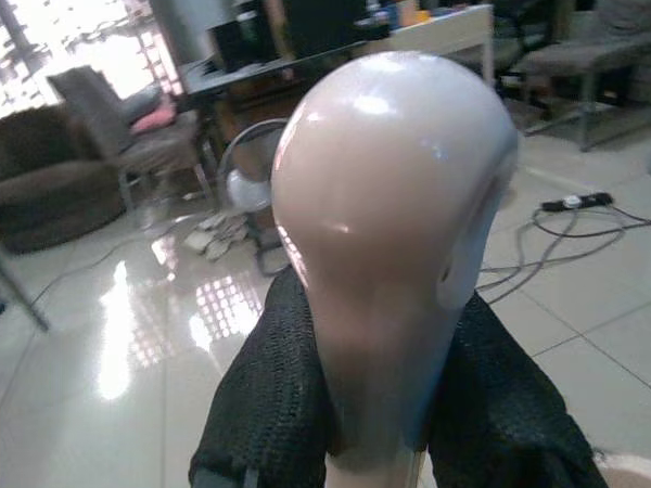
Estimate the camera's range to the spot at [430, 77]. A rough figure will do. ~66 mm
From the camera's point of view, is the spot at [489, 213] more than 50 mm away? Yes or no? yes
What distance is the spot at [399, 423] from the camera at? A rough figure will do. ~67 mm
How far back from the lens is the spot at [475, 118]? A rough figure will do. ~67 mm
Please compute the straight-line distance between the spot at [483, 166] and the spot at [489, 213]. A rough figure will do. ~10 mm
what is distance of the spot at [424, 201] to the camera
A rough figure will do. ~64 mm
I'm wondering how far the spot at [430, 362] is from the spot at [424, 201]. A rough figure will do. ~23 mm
